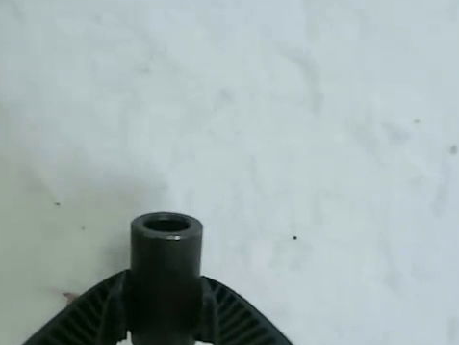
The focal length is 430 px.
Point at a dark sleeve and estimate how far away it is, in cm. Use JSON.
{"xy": [165, 267], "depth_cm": 11.0}
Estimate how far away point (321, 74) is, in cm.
12.6
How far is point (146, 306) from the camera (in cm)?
11.5
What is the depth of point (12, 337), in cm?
14.3
